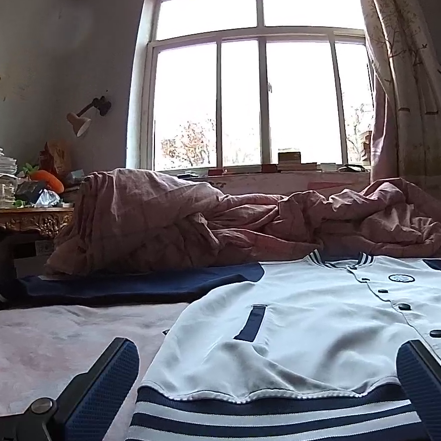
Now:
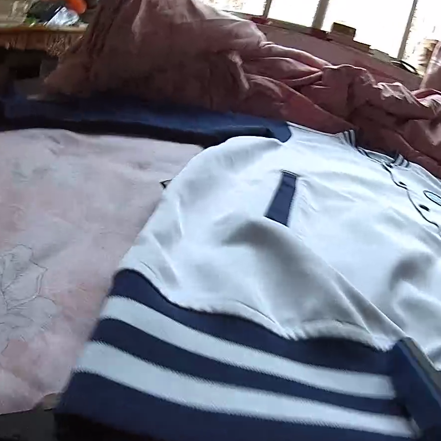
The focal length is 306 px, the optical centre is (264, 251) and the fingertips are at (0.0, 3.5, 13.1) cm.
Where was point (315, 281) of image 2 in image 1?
[254, 370]
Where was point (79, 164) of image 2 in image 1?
[101, 329]
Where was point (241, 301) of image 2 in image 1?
[210, 389]
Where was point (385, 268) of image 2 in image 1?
[324, 347]
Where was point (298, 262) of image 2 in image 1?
[246, 362]
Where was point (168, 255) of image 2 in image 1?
[169, 374]
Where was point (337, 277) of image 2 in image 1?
[271, 364]
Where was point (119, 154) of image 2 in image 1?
[128, 319]
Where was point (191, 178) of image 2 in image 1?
[183, 324]
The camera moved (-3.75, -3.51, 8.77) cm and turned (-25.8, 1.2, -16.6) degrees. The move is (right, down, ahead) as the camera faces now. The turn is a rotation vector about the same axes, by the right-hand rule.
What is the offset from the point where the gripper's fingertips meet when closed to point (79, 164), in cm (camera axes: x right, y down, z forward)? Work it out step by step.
In image 1: (101, 329)
Lens distortion: too large to triangulate
Estimated depth ≈ 22.5 cm
Right of the camera ≈ -16.3 cm
Down from the camera ≈ -7.7 cm
Offset = (right, down, depth) − fingertips = (-16.3, -7.7, 22.5) − (0.0, 3.5, 13.1) = (-16.3, -11.2, 9.4) cm
Is that point where the fingertips would close? no
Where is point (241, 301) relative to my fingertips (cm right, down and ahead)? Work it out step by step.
In image 1: (210, 389)
Lens distortion: too large to triangulate
Estimated depth ≈ 12.4 cm
Right of the camera = (x − centre x) × depth ÷ focal length = (241 − 264) × 12.4 ÷ 306 = -0.9 cm
Down from the camera = (y − centre y) × depth ÷ focal length = (301 − 251) × 12.4 ÷ 306 = 2.0 cm
Offset = (right, down, depth) − fingertips = (-0.9, 2.0, 12.4) − (0.0, 3.5, 13.1) = (-0.9, -1.5, -0.7) cm
Is that point where the fingertips would close? maybe
